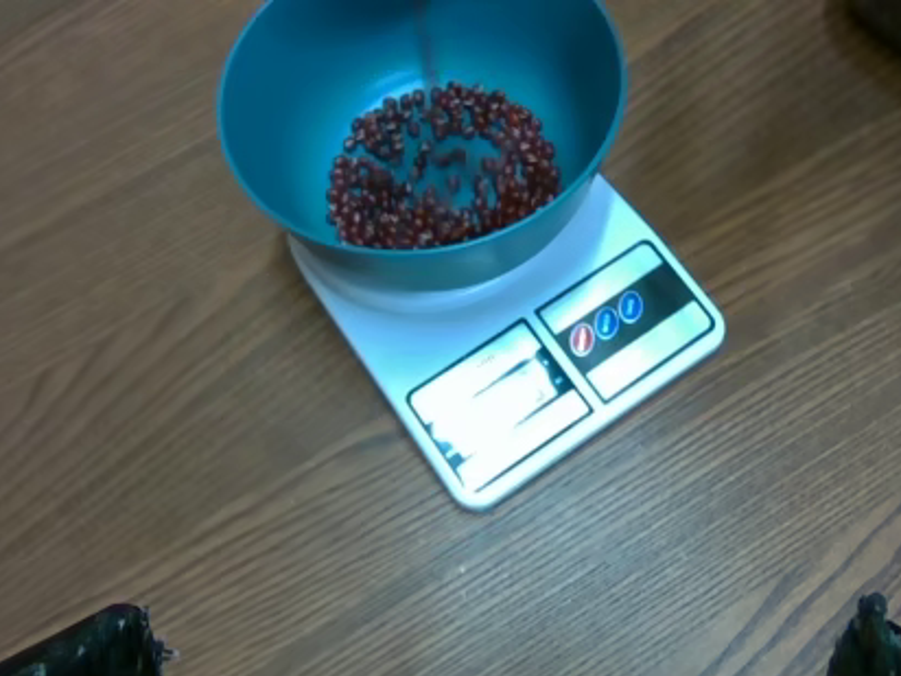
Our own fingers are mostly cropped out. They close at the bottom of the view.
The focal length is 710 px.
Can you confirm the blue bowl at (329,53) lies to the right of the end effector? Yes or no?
no
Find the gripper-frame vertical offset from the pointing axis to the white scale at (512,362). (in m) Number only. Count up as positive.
-0.06
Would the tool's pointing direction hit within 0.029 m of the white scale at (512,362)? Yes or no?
no
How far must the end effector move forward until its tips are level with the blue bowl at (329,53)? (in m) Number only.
0.30
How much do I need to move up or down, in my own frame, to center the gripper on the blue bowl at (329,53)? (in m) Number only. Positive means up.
0.07
